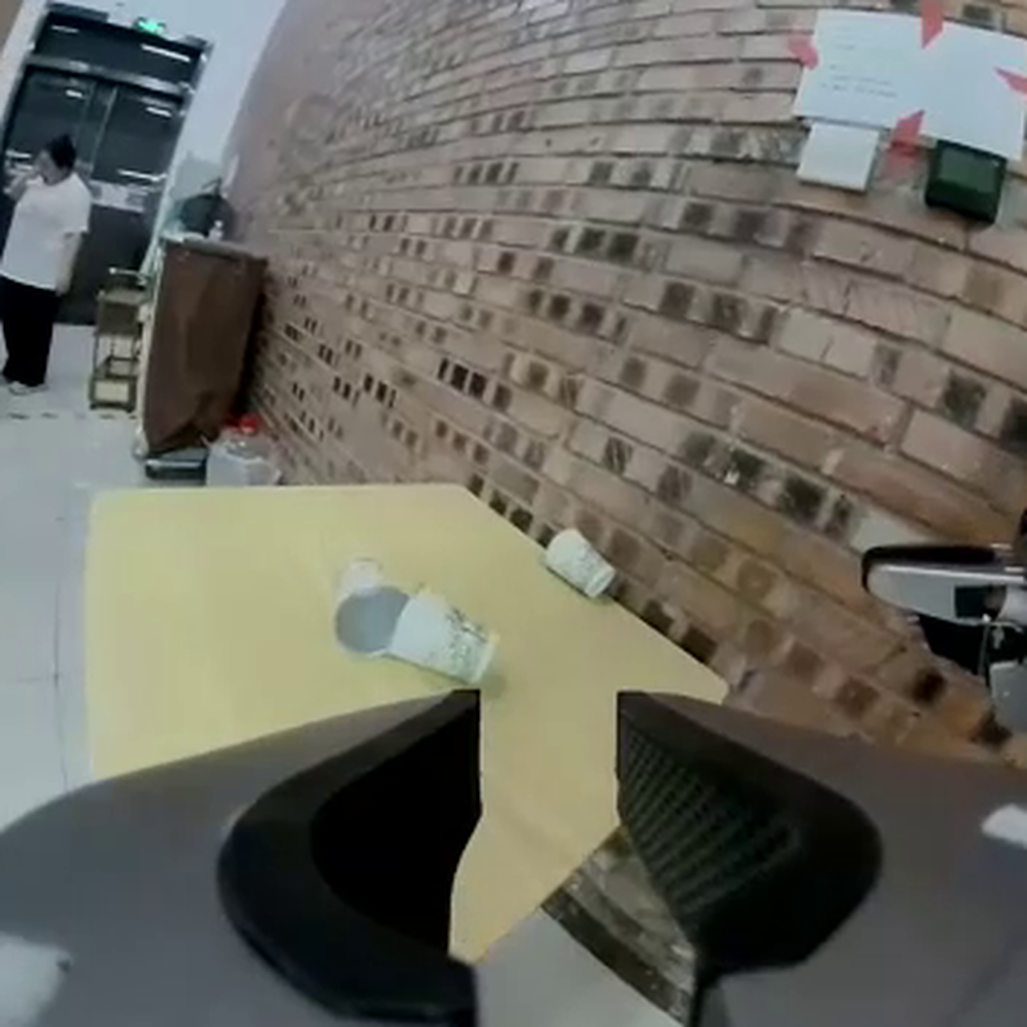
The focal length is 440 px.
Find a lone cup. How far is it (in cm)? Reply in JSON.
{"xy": [583, 562], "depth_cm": 61.6}
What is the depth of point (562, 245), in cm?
69.1
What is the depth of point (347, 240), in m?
1.207
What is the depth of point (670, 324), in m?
0.579
